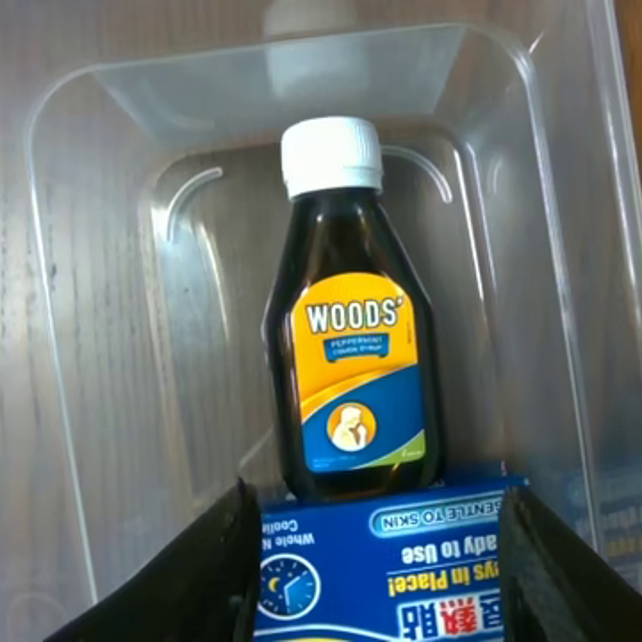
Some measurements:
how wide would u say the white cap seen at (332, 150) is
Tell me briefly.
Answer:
The estimated width of the white cap seen at (332, 150) is 1.1 inches.
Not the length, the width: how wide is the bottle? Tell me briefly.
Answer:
From the image, the width of the bottle is estimated at 1.9 inches.
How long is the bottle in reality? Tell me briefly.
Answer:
The true length of the bottle, not its pixel size, is 4.4 inches.
